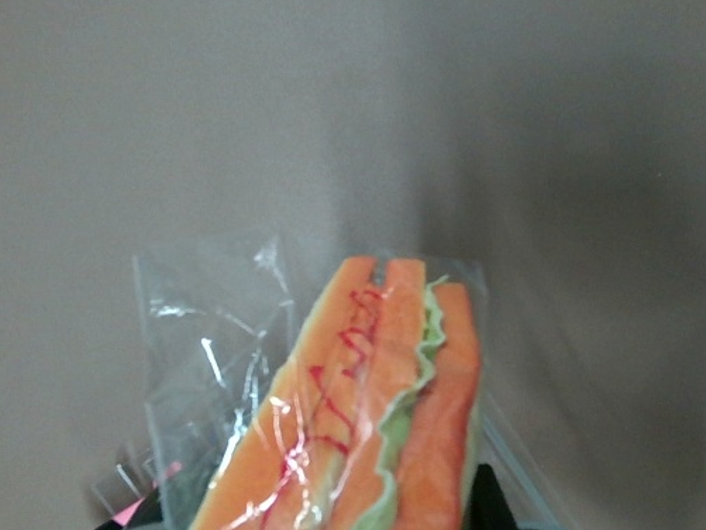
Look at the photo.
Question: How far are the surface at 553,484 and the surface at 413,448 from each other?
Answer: The segment joining the surface at 553,484 and the surface at 413,448 has a length of 25.6 centimetres.

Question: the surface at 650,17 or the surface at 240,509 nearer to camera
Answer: In this photo, of the surface at 650,17 and the surface at 240,509, the one closer to the camera is the surface at 240,509.

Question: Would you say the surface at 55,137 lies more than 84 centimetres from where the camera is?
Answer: no

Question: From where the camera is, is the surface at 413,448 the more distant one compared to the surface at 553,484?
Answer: no

